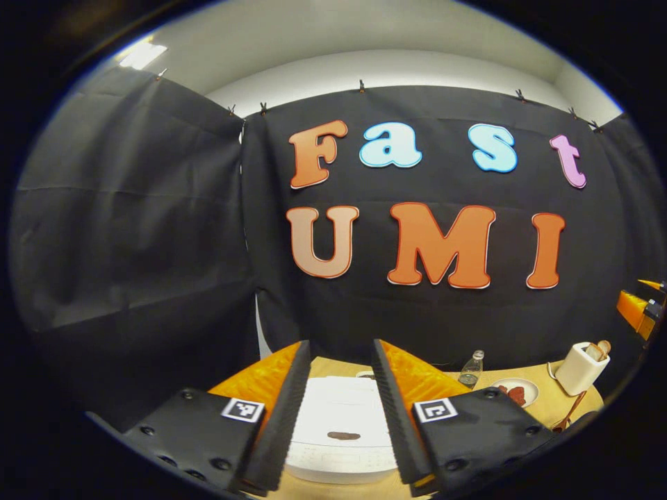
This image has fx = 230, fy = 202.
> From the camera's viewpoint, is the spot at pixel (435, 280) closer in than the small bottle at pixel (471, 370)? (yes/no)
no
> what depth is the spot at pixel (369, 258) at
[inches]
28.5 in from the camera.
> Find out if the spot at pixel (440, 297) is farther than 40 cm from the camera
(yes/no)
yes
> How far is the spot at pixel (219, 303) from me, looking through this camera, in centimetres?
I'd estimate 80.2 cm.
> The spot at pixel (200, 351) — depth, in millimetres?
675 mm, roughly.
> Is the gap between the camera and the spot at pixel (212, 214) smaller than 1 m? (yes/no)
yes
